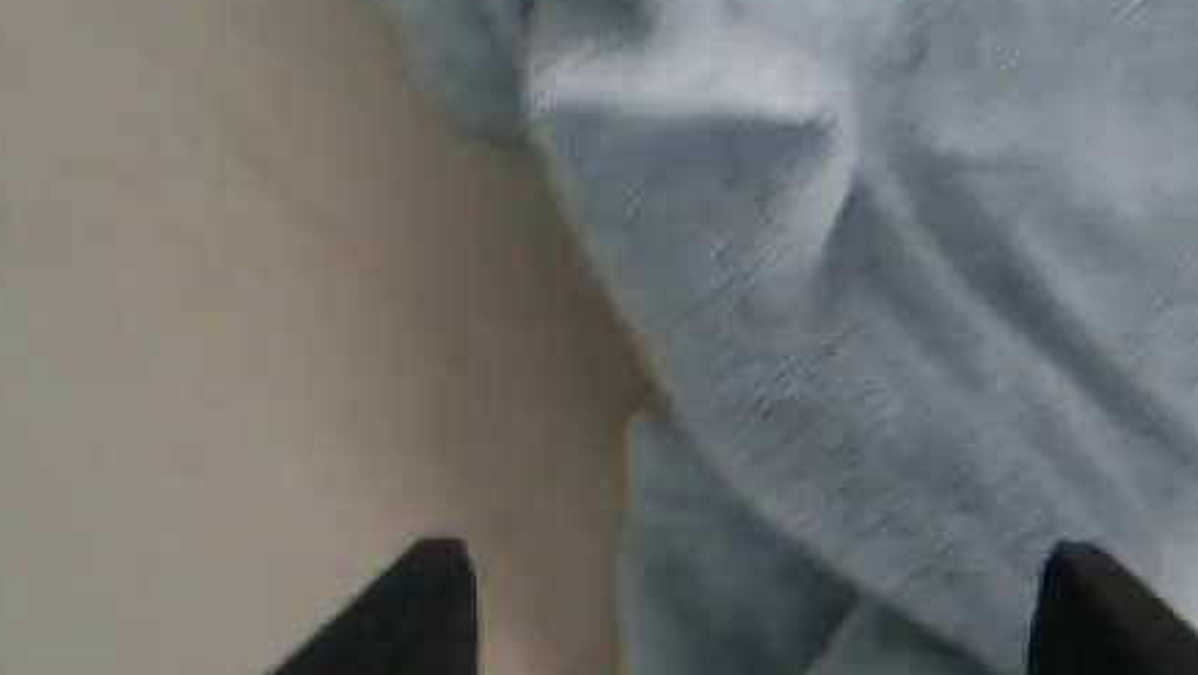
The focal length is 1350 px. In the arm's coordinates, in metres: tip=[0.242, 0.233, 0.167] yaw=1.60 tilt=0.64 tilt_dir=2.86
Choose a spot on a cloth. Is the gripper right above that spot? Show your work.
Cloth: at (1001, 243)
Going straight down, the gripper lands at: (567, 627)
Gap right in the picture ≈ 0.099 m
Gap up in the picture ≈ 0.090 m
Picture right, in the arm's axes = (cos(yaw), sin(yaw)) = (cos(1.60), sin(1.60)) = (-0.029, 1.000)
Picture up, in the arm's axes = (-sin(yaw), cos(yaw)) = (-1.000, -0.029)
Move = gap right × picture right + gap up × picture up = 0.099 × (-0.029, 1.000) + 0.090 × (-1.000, -0.029) = (-0.093, 0.096) m
Goal = tip + move = (0.242, 0.233) + (-0.093, 0.096) = (0.149, 0.329) m
Length of the move = √((-0.093)² + 0.096²) = 0.134 m
Lined up (within 0.02 m)? 0.134 ≥ 0.02, so no
